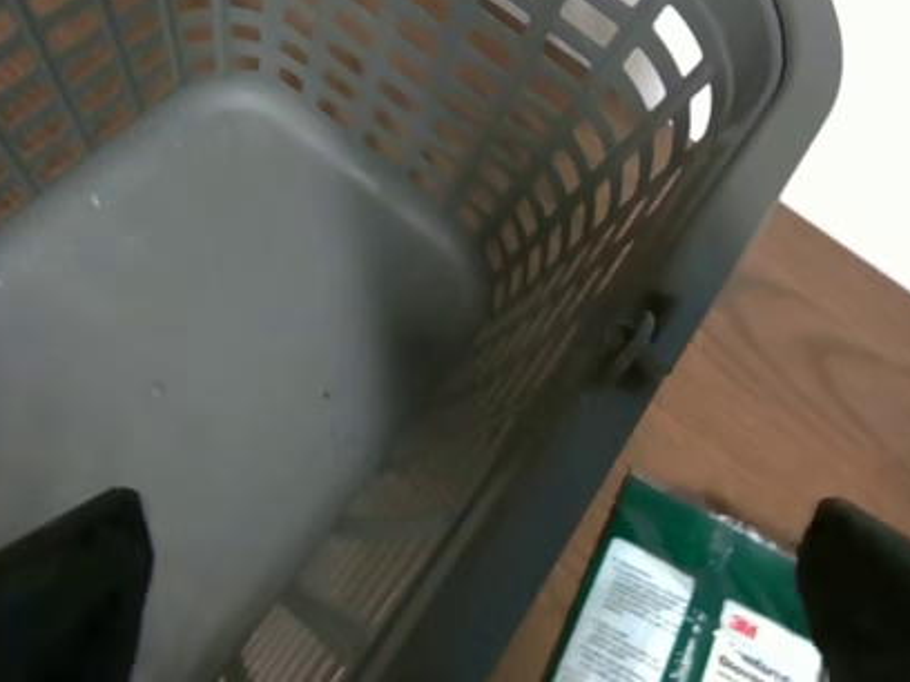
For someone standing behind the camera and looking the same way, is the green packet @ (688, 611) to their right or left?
right
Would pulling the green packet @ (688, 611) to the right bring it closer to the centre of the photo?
no
